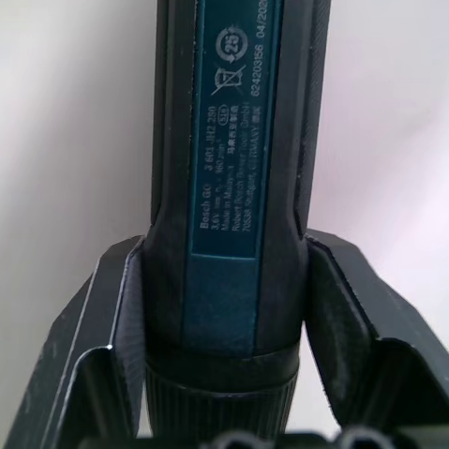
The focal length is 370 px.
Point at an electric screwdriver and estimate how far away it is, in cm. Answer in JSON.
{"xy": [240, 62], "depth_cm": 6.3}
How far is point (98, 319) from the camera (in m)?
0.062
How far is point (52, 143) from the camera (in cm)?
10.6
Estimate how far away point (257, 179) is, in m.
0.066
